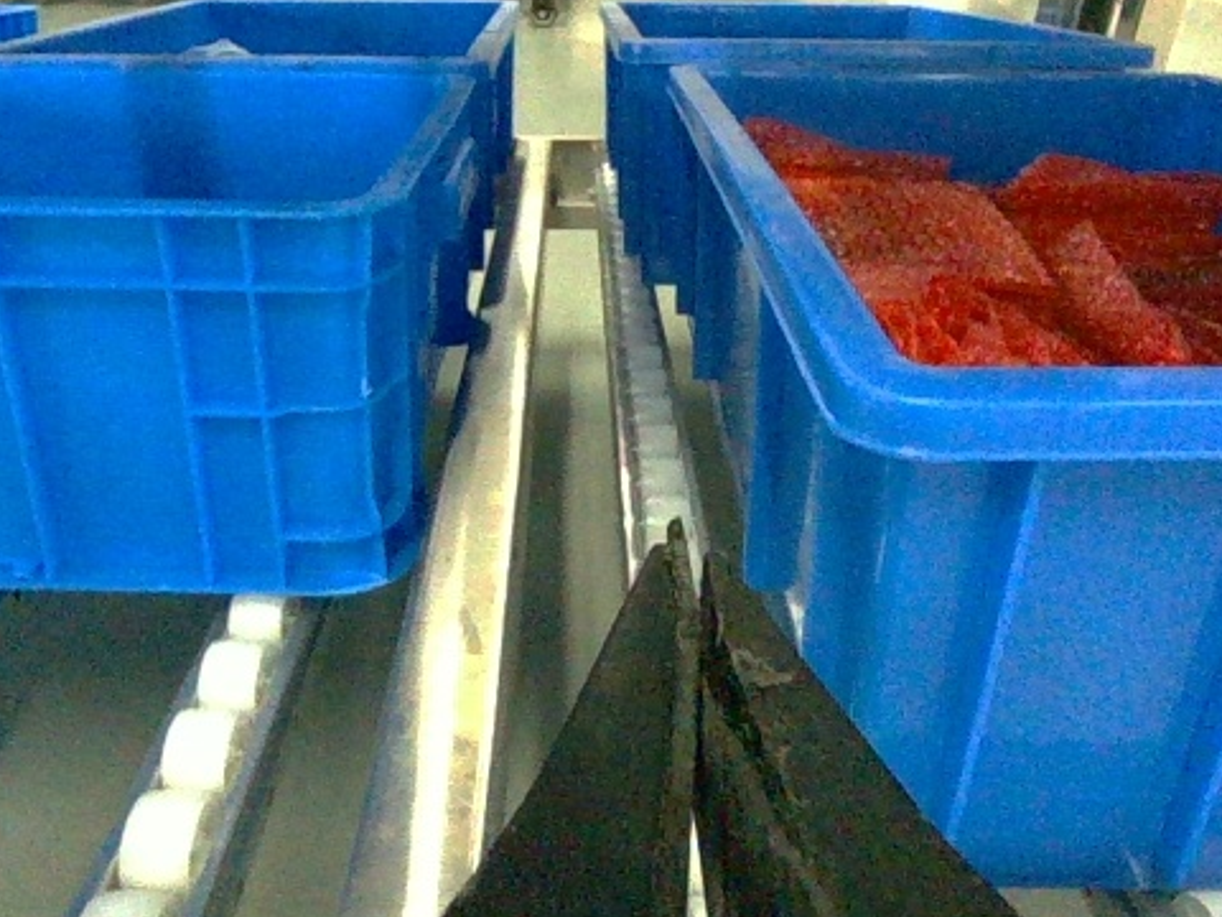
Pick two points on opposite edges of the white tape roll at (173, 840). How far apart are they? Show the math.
Physical size ≈ 2.6 cm
Opposite edges: (123, 833), (206, 845)
Size in pixels = √((206 − 123)² + (845 − 833)²) = 84 px
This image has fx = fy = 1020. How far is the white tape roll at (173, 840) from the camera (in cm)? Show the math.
Distance = focal length × physical size ÷ size in pixels = 1020 × 2.6 ÷ 84 = 31.6 cm
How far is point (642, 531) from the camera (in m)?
0.476
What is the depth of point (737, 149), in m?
0.452
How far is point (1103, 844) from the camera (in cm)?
28.4
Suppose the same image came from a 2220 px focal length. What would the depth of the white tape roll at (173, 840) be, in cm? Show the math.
Distance = focal length × physical size ÷ size in pixels = 2220 × 2.6 ÷ 84 = 68.7 cm
